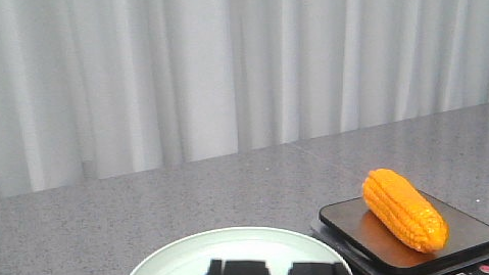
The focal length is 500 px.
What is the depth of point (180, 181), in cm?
73.3
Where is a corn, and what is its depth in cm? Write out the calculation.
Location: (392, 197)
Endpoints: (387, 227), (421, 195)
Apparent size = √((421 - 387)² + (227 - 195)²) = 47 px
Actual size ≈ 4.4 cm
Depth = focal length · actual size / apparent size = 500 · 4.4 / 47 = 46.8 cm
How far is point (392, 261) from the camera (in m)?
0.439
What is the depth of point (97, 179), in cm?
77.0
